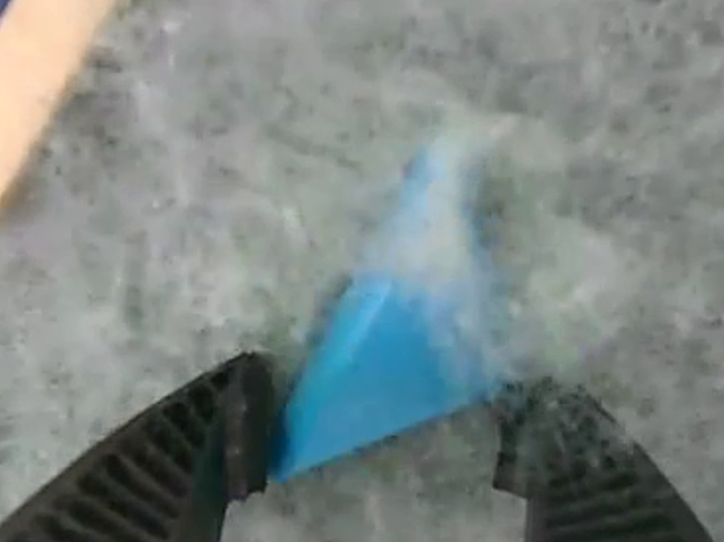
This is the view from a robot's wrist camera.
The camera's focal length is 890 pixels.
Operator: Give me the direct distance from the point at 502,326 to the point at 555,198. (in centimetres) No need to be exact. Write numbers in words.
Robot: Two centimetres.
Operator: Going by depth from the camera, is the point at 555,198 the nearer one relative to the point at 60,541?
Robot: Nope.
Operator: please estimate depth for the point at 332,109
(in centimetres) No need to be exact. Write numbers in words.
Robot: Eleven centimetres.
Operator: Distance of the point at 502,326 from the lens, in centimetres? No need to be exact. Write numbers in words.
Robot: Twelve centimetres.
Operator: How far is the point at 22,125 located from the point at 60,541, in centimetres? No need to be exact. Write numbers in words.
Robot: Five centimetres.
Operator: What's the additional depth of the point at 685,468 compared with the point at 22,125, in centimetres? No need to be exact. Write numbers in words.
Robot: Three centimetres.
